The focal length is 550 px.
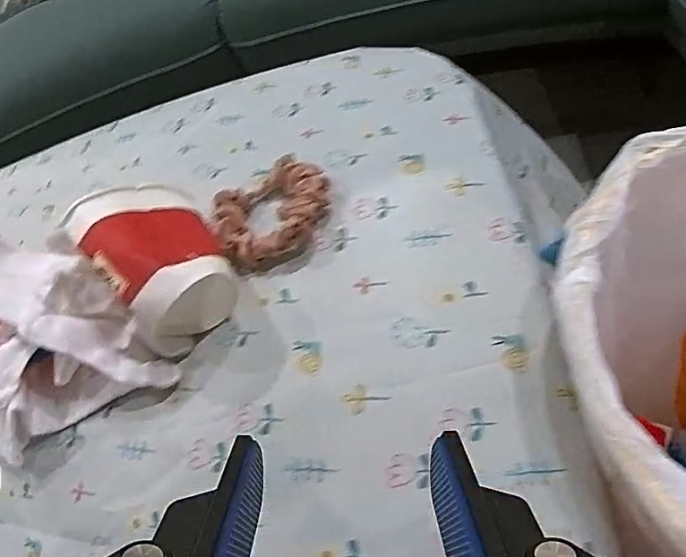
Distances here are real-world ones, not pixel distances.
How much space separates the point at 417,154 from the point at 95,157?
27.4cm

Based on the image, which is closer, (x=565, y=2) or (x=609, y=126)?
(x=565, y=2)

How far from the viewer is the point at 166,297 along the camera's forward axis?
9.89 inches

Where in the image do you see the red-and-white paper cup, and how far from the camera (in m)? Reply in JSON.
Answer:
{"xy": [155, 269], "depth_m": 0.255}

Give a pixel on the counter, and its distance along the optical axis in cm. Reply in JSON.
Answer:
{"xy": [388, 287], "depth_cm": 28.3}

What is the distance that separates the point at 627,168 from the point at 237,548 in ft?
0.816

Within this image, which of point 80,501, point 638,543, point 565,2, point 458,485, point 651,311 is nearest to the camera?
point 458,485

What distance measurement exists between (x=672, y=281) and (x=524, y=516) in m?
0.315

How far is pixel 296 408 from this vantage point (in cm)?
25.7

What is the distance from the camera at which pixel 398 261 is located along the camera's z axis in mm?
291

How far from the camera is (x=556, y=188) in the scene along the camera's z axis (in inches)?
17.99

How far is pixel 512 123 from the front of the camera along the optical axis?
1.380 feet

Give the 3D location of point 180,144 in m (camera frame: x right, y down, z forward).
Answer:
(-0.124, -0.103, 0.405)

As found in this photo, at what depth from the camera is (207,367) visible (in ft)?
0.926

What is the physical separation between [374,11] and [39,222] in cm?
53.8

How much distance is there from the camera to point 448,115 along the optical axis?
350mm

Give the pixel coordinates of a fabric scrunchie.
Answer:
(271,216)

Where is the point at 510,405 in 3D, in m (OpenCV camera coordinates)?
(0.073, 0.055, 0.231)

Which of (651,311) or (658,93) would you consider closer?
(651,311)

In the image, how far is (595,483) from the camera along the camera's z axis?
20.2cm
